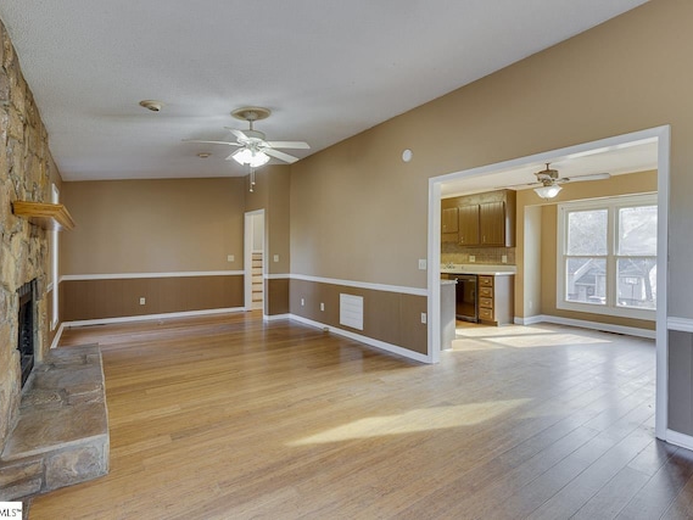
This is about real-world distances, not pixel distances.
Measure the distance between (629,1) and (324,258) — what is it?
15.6 ft

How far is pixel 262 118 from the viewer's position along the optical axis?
4.53 metres

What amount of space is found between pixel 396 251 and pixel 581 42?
2762mm

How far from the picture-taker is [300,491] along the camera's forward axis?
219cm

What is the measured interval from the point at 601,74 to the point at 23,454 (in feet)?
14.4

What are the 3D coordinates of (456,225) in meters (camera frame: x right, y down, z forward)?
(2.21, -0.69, 8.10)

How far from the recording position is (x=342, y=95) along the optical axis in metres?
4.05

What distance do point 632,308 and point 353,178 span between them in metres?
4.69

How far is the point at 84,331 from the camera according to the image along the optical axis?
6.43m

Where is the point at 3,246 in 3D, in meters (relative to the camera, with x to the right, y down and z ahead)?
(-1.97, -0.08, 2.37)

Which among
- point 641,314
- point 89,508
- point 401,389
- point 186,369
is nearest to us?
point 89,508

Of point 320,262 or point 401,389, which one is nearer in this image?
point 401,389

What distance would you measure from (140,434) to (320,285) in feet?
13.0

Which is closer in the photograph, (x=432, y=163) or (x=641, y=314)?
(x=432, y=163)

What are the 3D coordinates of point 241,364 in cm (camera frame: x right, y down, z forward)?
(-118, 118, 459)

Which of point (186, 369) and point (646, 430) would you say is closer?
point (646, 430)

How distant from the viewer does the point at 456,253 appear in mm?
8581

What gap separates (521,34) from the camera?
3.03 meters

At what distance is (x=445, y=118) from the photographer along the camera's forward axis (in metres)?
4.30

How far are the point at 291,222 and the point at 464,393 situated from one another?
4.77 meters

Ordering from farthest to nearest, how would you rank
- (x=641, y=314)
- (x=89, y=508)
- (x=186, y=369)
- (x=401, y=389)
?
(x=641, y=314) → (x=186, y=369) → (x=401, y=389) → (x=89, y=508)

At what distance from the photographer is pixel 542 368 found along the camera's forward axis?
435 cm

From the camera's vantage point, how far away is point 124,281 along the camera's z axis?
7356mm
